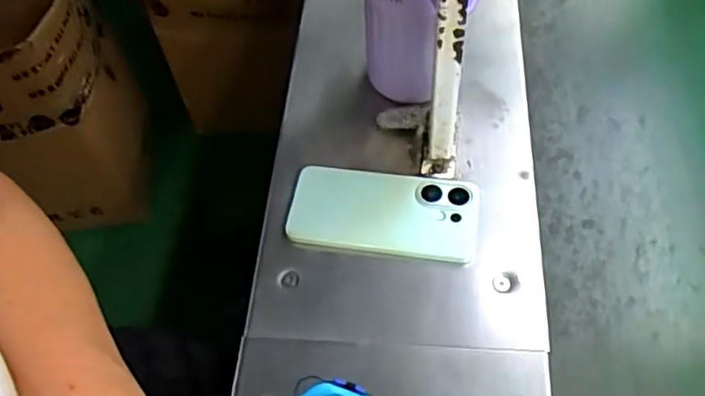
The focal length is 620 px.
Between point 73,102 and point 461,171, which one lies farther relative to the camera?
point 73,102

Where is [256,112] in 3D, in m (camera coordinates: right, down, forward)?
(-0.206, -0.184, 1.336)

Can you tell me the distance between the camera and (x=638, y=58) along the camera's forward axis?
0.669 meters

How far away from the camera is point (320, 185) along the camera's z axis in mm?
566

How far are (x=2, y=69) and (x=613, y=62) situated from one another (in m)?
0.849

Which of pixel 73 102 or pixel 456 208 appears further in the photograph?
pixel 73 102

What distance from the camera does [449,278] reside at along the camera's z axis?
0.513 m

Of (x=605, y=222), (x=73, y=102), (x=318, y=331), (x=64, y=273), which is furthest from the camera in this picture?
(x=73, y=102)

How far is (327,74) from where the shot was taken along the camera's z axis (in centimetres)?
66.1

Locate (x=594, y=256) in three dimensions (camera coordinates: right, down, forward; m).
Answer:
(0.210, 0.051, 0.537)

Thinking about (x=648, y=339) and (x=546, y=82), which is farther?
(x=546, y=82)

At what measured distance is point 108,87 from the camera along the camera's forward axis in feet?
4.058

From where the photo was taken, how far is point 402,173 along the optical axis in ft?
1.866

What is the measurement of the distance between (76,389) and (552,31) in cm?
59.6

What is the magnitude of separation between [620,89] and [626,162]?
0.330 feet

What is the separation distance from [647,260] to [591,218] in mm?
58

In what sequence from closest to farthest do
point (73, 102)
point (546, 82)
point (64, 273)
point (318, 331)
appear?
point (64, 273)
point (318, 331)
point (546, 82)
point (73, 102)

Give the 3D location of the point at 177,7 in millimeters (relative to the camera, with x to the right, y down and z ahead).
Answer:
(-321, -349, 1138)

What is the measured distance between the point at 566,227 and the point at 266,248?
26.8 cm

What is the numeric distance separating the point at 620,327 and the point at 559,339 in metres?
0.050

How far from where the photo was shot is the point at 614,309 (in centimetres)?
51.0

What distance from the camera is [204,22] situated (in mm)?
1163

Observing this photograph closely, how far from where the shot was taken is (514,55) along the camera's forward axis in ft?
2.144
